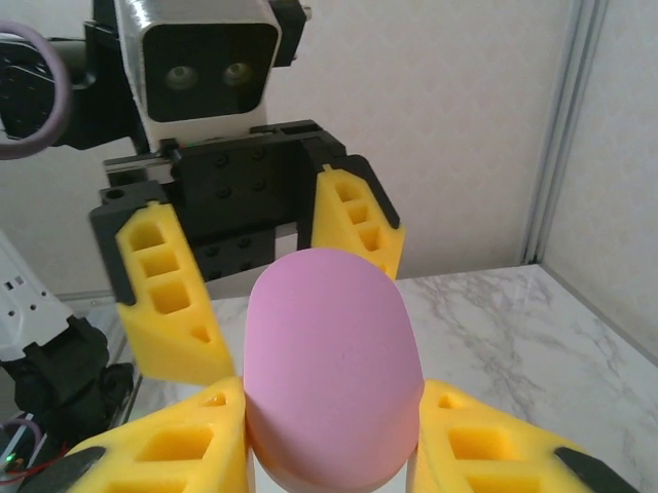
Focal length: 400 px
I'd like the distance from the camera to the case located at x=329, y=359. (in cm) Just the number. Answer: 8.9
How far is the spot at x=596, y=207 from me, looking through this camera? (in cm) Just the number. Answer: 66.6
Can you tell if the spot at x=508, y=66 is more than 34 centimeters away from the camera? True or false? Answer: True.
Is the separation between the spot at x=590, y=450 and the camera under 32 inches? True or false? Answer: True.
